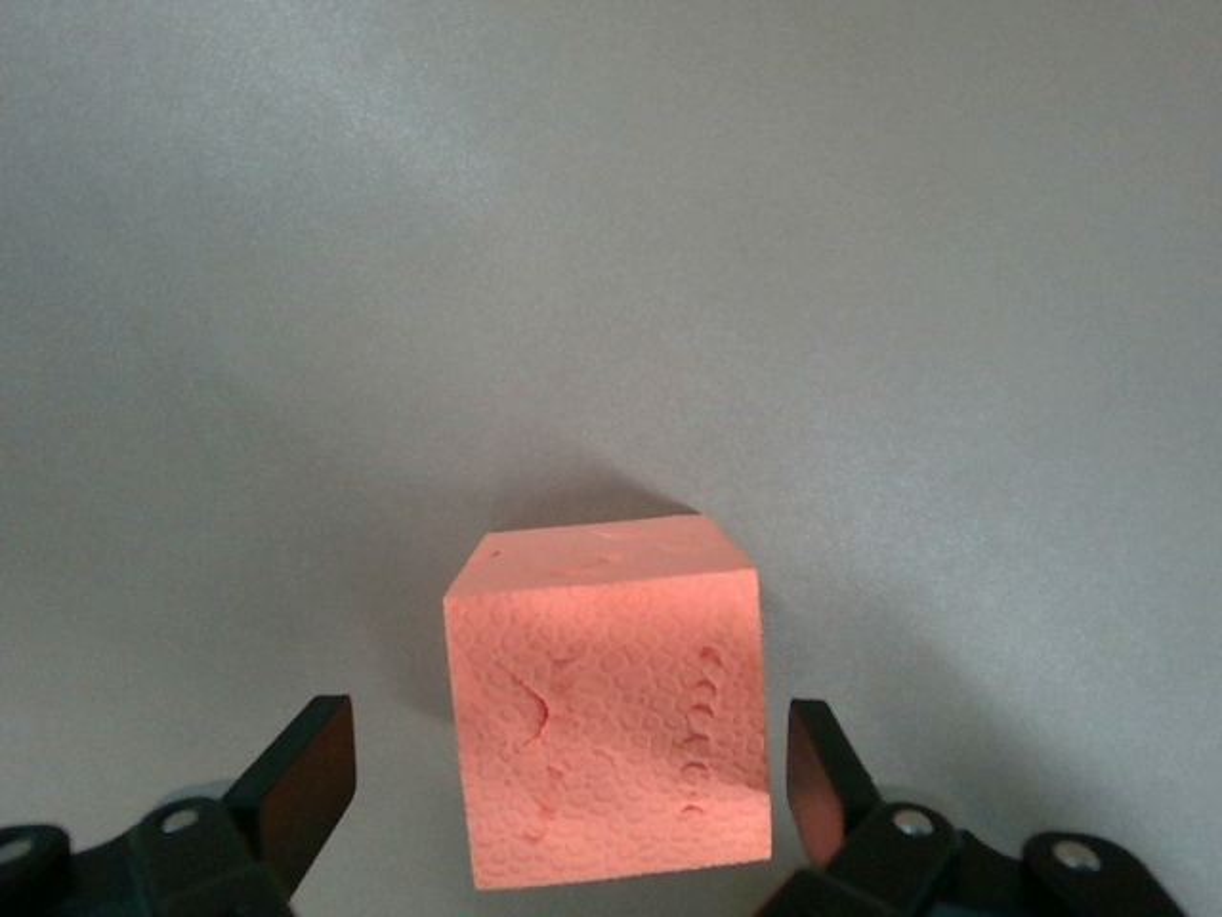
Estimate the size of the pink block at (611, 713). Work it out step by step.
True span ≈ 7.8 cm
Edge pixels: (594, 524), (626, 874)
Span in pixels = √((626 − 594)² + (874 − 524)²) = 351 px
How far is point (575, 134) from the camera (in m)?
0.185
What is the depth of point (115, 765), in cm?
19.8
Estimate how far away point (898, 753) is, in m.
0.209
